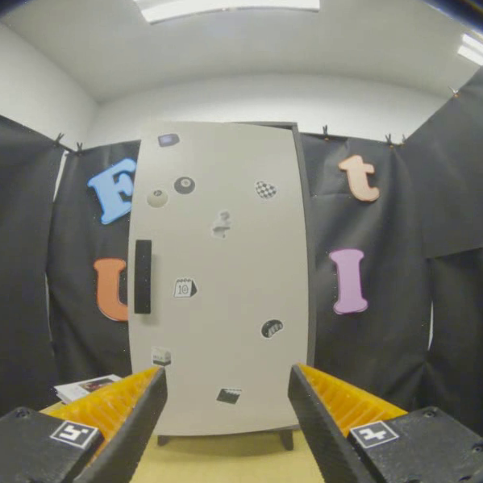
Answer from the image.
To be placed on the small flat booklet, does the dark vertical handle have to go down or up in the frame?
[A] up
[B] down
B
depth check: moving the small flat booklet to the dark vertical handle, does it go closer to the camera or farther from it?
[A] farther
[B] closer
B
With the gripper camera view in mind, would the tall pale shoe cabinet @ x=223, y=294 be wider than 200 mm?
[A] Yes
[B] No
A
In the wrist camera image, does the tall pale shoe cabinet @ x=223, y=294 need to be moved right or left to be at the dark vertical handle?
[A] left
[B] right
A
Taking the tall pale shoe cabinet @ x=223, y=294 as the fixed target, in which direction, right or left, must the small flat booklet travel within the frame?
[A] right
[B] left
A
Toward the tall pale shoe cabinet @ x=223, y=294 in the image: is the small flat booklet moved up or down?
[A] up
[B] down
A
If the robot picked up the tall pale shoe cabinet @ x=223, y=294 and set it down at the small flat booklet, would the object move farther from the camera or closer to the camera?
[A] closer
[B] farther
B
